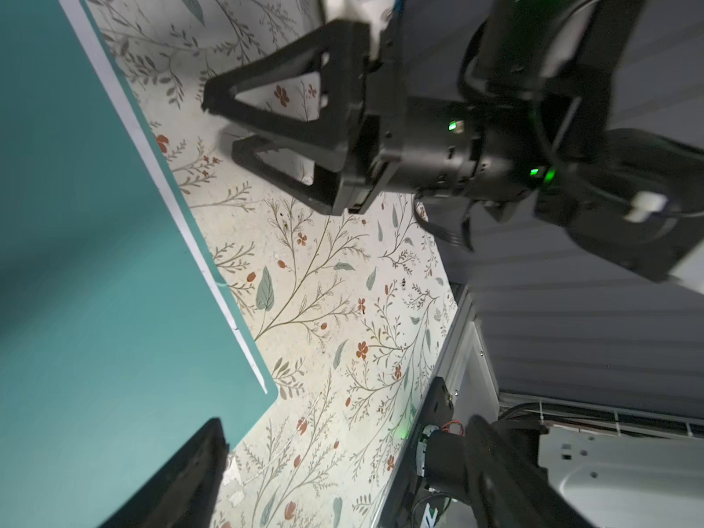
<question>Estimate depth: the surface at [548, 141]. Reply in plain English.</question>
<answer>That's 174 mm.</answer>
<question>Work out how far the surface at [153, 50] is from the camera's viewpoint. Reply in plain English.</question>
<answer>The camera is 189 mm from the surface at [153, 50].</answer>
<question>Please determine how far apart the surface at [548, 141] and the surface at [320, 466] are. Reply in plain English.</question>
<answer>Close to 286 mm.</answer>
